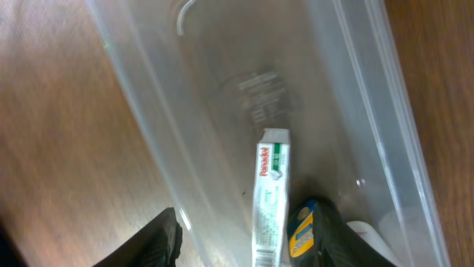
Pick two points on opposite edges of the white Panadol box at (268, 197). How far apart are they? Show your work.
Actual size: about 2.6 cm
Edges: (253, 197), (287, 198)
Apparent size = sqrt((287 - 253)^2 + (198 - 197)^2) = 34 px
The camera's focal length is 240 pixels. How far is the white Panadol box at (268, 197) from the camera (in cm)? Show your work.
Depth = focal length * actual size / apparent size = 240 * 2.6 / 34 = 18.4 cm
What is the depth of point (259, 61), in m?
0.218
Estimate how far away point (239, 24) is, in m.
0.214
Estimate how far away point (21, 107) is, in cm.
25.8
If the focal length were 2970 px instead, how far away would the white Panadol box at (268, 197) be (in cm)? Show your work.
Depth = focal length * actual size / apparent size = 2970 * 2.6 / 34 = 227.1 cm
